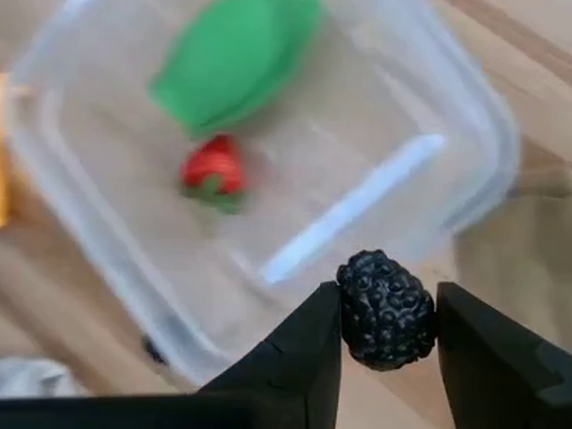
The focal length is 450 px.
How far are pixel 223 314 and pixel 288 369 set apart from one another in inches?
8.16

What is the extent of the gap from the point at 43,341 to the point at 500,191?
0.967 ft

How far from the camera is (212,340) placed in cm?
27.0

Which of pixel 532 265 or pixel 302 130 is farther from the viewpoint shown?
pixel 302 130

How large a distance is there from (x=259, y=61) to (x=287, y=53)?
0.043ft

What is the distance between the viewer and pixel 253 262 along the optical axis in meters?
0.256

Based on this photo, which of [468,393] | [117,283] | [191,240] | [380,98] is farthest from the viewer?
[117,283]

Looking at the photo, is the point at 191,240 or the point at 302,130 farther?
the point at 191,240

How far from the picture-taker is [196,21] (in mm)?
206

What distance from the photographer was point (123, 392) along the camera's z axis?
297 mm

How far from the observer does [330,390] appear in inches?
3.09

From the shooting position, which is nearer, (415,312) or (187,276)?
(415,312)

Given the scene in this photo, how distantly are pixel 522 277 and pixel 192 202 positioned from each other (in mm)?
180

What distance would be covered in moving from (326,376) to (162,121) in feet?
0.725

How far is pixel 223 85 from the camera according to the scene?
0.684 feet

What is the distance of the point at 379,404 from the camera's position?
24.1cm

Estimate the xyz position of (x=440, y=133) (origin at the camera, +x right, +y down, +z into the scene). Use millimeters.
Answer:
(76, -40, 215)

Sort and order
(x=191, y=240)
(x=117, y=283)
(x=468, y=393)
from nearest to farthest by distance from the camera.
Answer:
(x=468, y=393)
(x=191, y=240)
(x=117, y=283)

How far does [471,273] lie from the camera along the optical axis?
0.217 meters

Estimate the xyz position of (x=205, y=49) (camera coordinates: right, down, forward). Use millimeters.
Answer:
(-34, -72, 204)

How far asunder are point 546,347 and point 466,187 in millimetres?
159

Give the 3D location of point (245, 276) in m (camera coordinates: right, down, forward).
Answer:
(-0.022, 0.035, 0.259)

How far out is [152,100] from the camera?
0.266 metres
